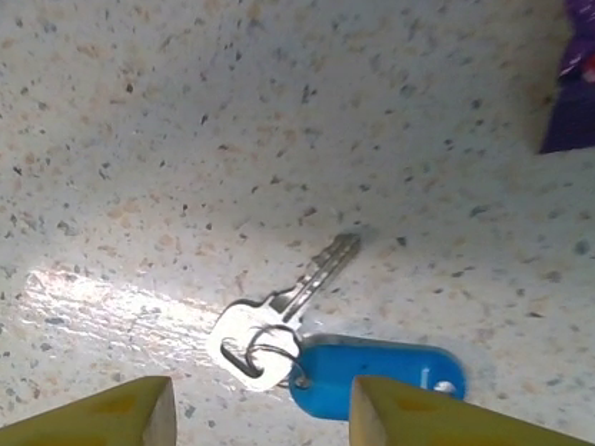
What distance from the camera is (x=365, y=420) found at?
0.084 metres

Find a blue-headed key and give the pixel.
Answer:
(366,370)

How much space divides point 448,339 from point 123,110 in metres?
0.109

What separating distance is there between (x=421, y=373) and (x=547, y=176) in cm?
6.2

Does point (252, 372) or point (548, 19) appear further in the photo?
point (252, 372)

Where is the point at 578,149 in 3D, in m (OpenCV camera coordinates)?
(0.071, -0.019, 0.146)

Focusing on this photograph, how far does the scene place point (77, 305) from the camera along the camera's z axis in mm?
160

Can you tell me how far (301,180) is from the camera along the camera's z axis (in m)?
0.151

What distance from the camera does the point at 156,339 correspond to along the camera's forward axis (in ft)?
0.529

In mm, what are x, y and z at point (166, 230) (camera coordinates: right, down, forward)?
(-37, 2, 154)

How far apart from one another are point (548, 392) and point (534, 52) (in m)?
0.092

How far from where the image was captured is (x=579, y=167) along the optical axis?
14.8cm

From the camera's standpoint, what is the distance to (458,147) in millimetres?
148

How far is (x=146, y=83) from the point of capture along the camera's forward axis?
0.146m

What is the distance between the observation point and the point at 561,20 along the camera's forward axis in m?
0.140

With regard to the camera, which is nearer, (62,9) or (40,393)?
(62,9)
